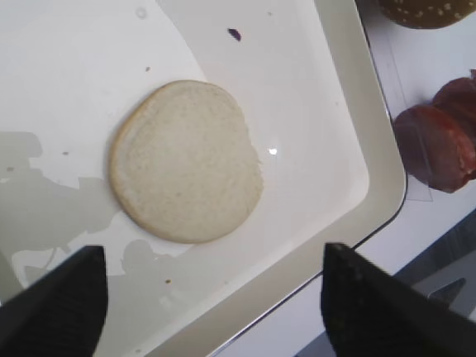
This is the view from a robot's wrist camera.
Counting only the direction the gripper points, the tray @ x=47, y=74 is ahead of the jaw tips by 10.2 cm.
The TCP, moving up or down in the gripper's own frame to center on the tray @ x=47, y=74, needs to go 4.5 cm up.
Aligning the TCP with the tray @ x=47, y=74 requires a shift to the left.
